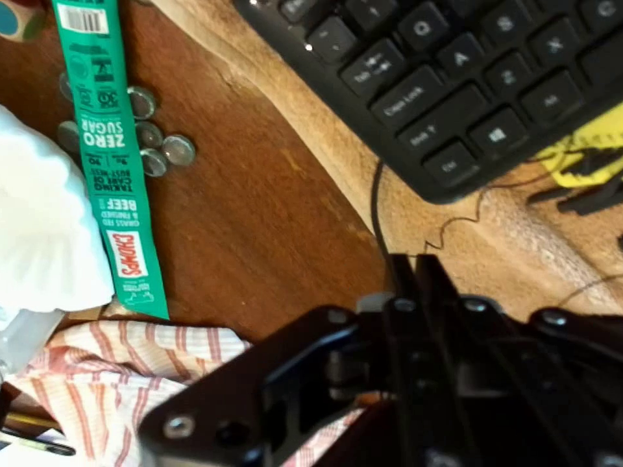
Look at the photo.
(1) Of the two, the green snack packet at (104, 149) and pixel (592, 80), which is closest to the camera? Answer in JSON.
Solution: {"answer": "pixel (592, 80)"}
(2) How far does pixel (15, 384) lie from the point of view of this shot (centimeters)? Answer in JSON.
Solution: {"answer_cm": 48.3}
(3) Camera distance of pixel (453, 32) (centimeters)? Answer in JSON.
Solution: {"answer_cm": 17.7}
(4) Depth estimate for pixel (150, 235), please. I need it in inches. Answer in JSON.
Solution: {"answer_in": 12.6}
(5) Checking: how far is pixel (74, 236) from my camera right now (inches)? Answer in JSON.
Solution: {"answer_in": 12.1}
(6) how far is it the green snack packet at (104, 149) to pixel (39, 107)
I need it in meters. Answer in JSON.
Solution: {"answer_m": 0.054}
